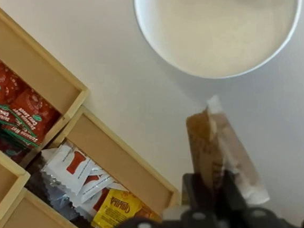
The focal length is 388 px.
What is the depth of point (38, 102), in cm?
39.0
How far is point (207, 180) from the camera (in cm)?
15.6
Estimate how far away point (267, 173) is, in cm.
42.7
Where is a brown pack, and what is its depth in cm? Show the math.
Position in the image: (206, 151)
Edges: (195, 173), (244, 146)
Size in the image = sqrt((244 - 195)^2 + (173 - 146)^2) = 56 px
Physical size ≈ 2.3 cm
Depth = focal length * physical size / size in the image = 388 * 2.3 / 56 = 15.9 cm
